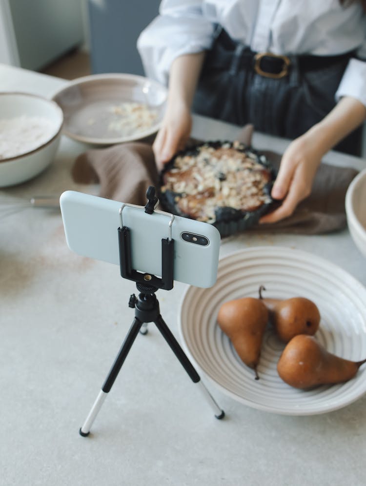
Give me the range from the camera to the brown pear @ (244, 327).
(A) 884 millimetres
(B) 598 millimetres
(C) 1306 millimetres
(A)
What's the z-distance of the white bowl @ (107, 105) from the camera?
(A) 3402 millimetres
(B) 1325 millimetres
(C) 2123 millimetres
(D) 5450 millimetres
(B)
Give me the direct distance from the brown linen cloth @ (140, 174) to the white bowl @ (107, 105).
(A) 528 millimetres
(B) 269 millimetres
(B)
